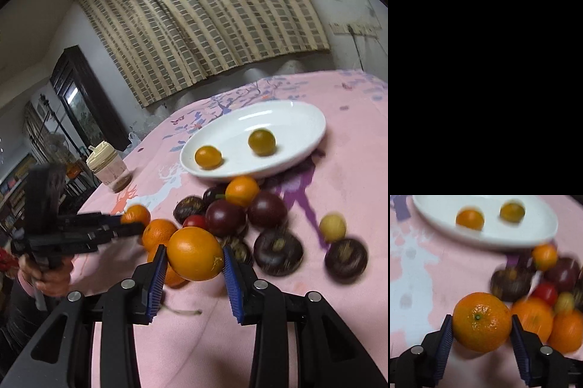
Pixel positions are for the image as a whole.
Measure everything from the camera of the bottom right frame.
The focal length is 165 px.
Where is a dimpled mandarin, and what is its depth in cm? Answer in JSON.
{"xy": [481, 321], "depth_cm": 9.9}
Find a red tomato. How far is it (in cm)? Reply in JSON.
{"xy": [546, 291], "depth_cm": 16.0}
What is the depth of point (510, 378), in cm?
12.3
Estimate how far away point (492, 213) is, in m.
0.272
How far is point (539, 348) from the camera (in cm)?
7.9
